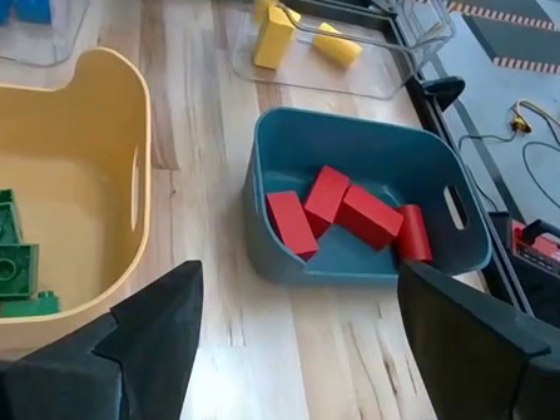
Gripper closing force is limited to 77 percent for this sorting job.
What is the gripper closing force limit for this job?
77 percent
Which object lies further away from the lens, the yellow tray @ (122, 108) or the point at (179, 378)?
The yellow tray @ (122, 108)
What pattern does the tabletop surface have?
The tabletop has a light wood-grain pattern with some darker streaks.
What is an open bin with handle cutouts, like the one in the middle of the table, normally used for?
Storing and carrying small items
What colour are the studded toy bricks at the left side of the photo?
Green
